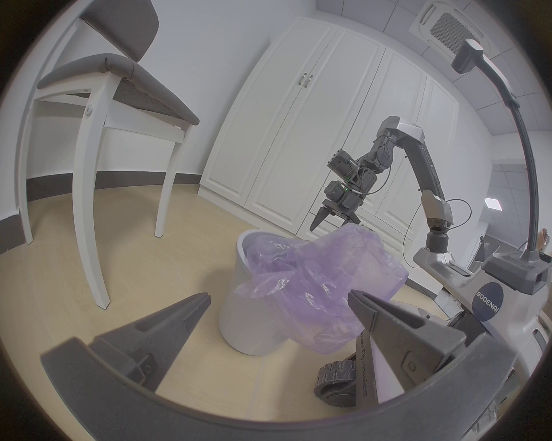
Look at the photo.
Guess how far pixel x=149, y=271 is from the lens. About 335 millimeters
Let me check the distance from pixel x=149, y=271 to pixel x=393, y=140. About 760 millimeters
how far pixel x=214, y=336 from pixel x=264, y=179 About 853 millimeters
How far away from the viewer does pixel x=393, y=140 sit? About 296 millimeters
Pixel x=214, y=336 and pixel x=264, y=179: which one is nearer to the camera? Pixel x=214, y=336
